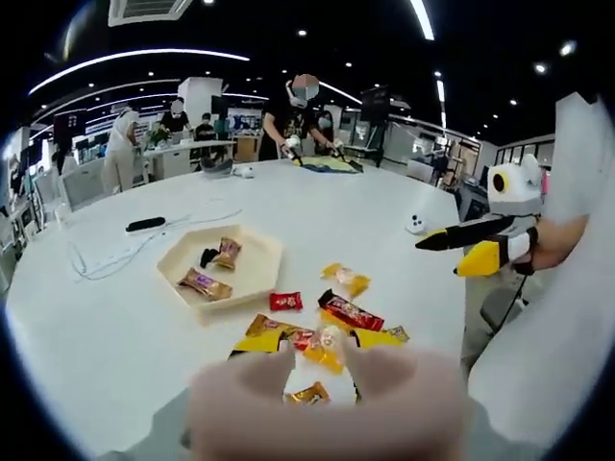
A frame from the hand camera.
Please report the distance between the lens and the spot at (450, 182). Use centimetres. 437.3 cm
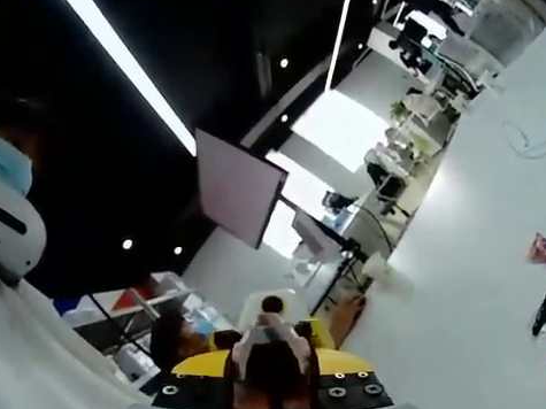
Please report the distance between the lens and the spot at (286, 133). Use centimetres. 518.4 cm
